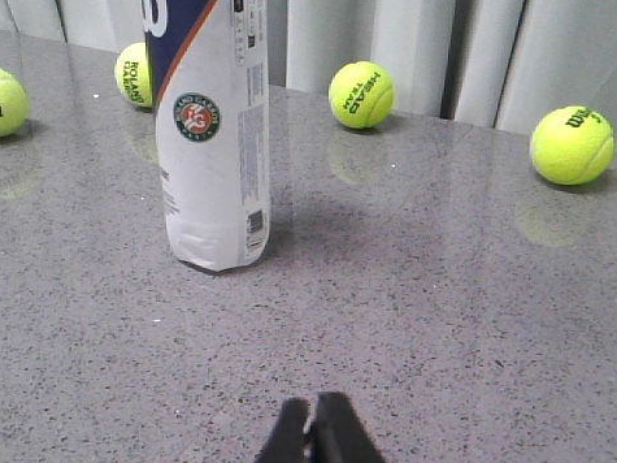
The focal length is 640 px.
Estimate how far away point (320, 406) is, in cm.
10.9
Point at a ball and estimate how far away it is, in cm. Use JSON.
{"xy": [573, 145], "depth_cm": 53.7}
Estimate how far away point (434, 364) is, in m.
0.377
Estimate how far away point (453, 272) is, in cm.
45.8
